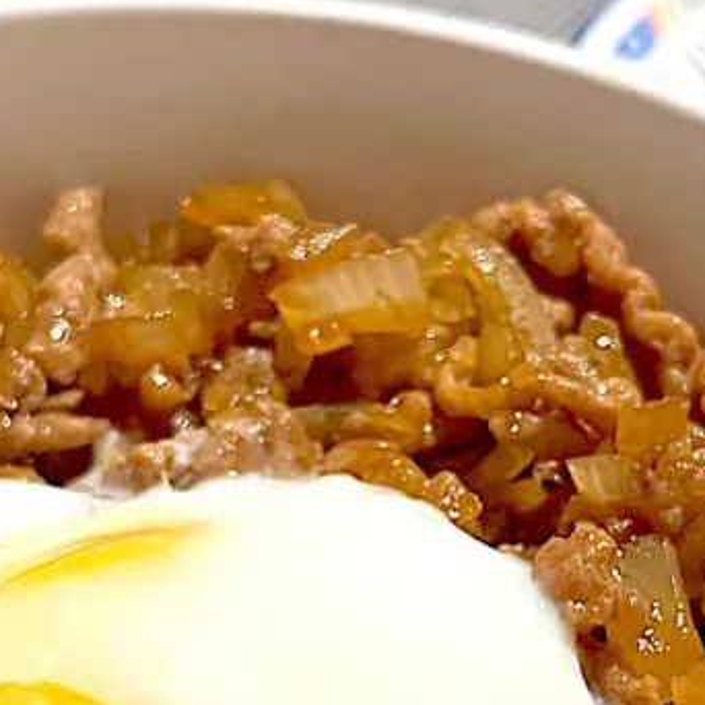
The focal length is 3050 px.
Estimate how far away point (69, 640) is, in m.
0.239
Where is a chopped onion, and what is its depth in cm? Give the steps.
Location: (355, 297)
Opposite edges: (279, 312), (423, 287)
Apparent span = sqrt((423 - 279)**2 + (312 - 287)**2) = 146 px
True span ~ 1.3 cm
Distance = focal length * true span / apparent span = 3050 * 1.3 / 146 = 27.2 cm
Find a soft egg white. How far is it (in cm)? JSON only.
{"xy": [233, 675], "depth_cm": 23.9}
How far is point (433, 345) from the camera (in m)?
0.268
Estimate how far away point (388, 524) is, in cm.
25.2
